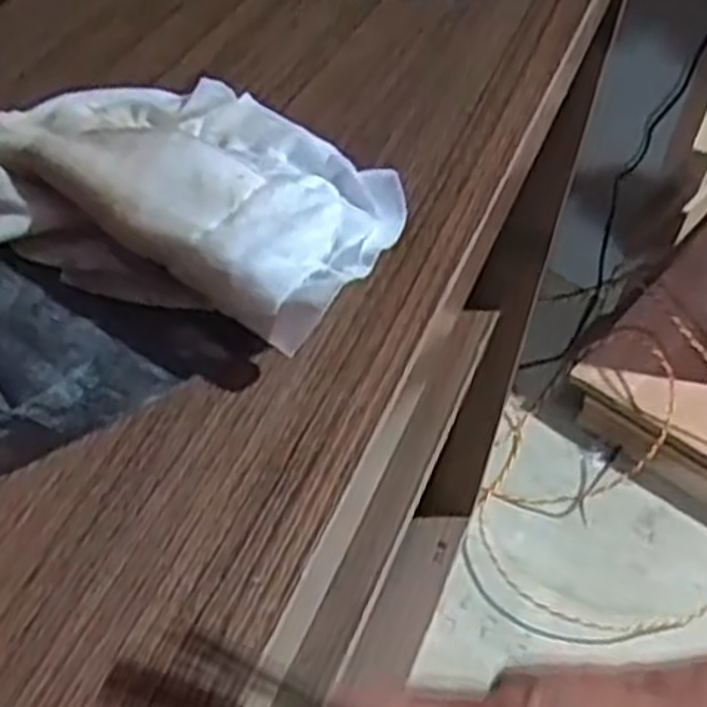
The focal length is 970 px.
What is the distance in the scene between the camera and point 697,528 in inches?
48.96

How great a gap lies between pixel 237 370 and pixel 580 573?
964mm

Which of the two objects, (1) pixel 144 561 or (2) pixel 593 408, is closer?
(1) pixel 144 561

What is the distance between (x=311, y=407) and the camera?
12.22 inches

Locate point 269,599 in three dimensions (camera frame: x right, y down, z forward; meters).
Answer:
(-0.023, 0.067, 0.264)

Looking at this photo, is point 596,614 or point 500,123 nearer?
point 500,123

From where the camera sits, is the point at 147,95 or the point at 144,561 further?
the point at 147,95

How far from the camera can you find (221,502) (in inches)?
11.19

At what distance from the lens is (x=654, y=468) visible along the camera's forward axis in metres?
1.253

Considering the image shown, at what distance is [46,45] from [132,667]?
27.5 cm

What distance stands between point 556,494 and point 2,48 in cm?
99.0

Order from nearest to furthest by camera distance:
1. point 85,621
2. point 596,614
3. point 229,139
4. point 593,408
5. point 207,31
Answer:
point 85,621, point 229,139, point 207,31, point 596,614, point 593,408

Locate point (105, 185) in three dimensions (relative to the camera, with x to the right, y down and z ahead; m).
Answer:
(-0.082, -0.056, 0.325)

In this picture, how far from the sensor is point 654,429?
1.246 m

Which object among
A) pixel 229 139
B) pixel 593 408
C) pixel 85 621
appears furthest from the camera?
pixel 593 408

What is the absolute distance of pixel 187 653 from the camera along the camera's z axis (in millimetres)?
253

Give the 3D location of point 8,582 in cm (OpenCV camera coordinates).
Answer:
(-9.2, 6.1, 26.3)

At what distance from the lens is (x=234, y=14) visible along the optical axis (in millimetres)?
450

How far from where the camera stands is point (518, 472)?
1.271 meters

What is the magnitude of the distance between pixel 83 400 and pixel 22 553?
2.13 inches

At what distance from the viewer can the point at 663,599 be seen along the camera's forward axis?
3.848 ft

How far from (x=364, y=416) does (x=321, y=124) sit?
6.09 inches

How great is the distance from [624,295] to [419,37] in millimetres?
1040
